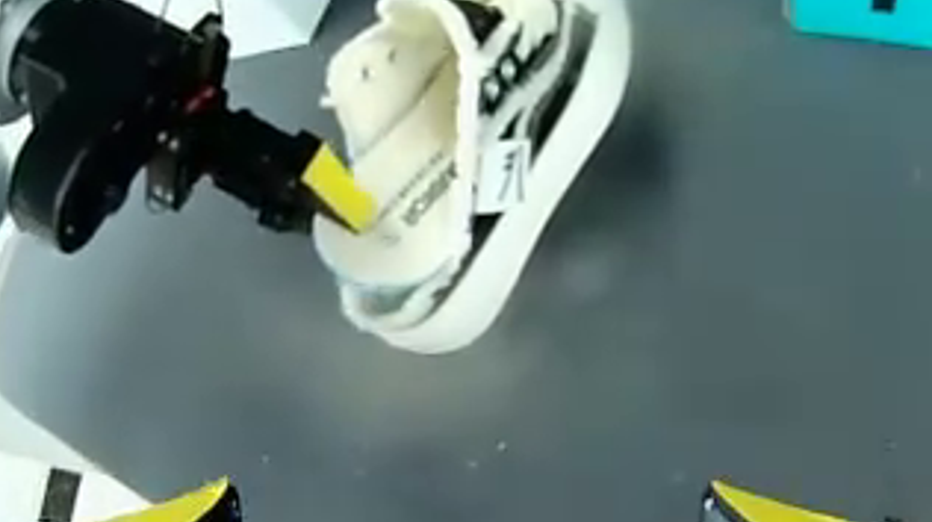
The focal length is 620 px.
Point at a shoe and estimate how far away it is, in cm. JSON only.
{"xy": [476, 95], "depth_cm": 26.0}
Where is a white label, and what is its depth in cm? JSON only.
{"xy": [508, 154], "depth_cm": 29.2}
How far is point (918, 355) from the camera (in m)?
0.231
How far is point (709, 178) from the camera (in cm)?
30.6
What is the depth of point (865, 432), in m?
0.230
